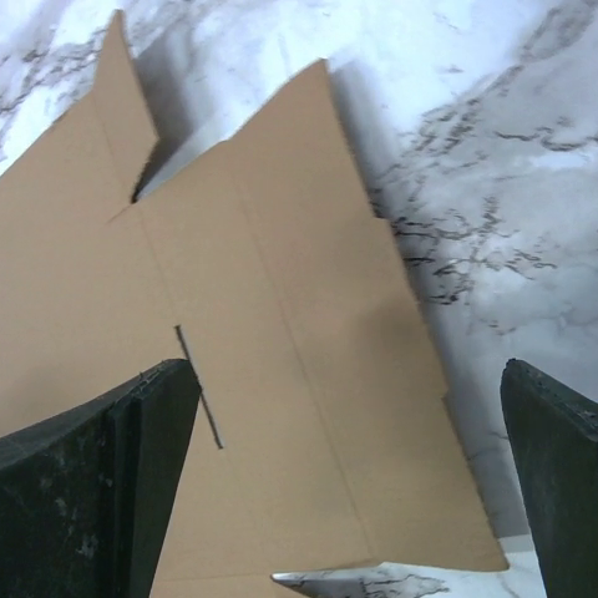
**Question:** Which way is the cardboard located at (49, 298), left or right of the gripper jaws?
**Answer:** left

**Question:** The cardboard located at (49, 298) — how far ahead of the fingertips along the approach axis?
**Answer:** 11.8 cm

